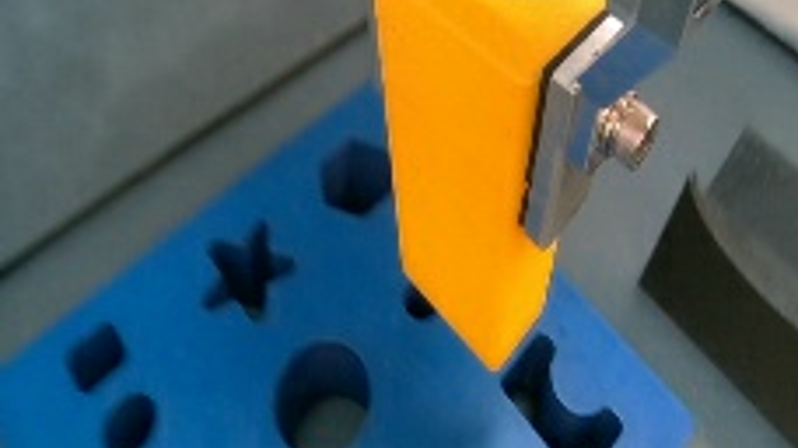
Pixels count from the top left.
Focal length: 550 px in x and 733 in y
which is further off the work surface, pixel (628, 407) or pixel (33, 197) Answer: pixel (628, 407)
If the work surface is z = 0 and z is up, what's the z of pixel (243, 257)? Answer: about 4.1 centimetres
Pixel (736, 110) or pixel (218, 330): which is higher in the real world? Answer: pixel (218, 330)
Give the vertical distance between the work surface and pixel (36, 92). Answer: about 4.9 centimetres
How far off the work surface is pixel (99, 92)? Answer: about 3.8 centimetres
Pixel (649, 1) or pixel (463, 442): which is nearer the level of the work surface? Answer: pixel (463, 442)
